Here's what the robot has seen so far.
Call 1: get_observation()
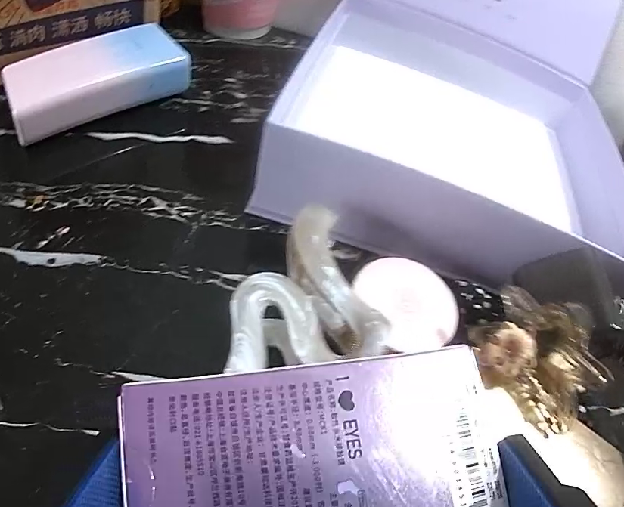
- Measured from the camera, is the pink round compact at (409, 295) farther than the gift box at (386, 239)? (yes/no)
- no
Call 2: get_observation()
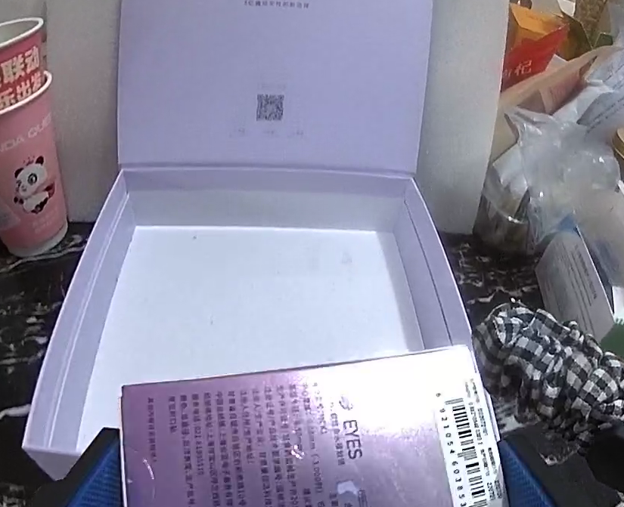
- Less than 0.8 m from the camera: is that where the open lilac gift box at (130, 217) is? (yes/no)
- yes
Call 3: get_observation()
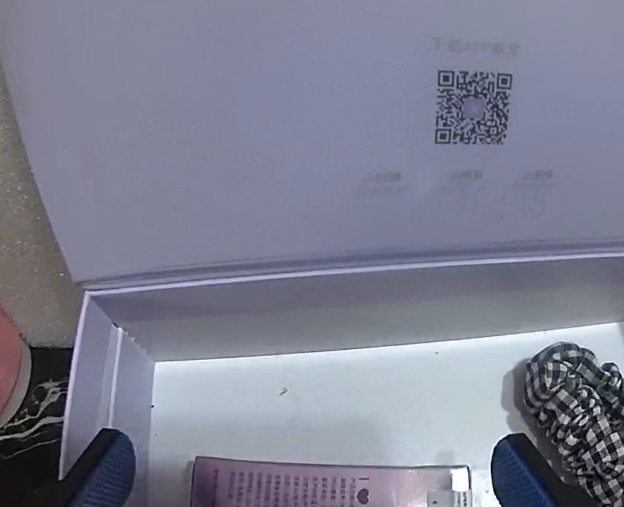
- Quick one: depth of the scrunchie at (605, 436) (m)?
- 0.121 m
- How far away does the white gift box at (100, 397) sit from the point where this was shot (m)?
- 0.126 m
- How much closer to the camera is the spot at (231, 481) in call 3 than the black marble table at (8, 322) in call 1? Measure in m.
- 0.046 m
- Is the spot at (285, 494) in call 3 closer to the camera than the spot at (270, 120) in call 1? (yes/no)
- yes
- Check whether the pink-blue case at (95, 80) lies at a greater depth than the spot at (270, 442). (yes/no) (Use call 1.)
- yes
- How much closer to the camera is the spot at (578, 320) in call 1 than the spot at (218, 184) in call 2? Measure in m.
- 0.179 m
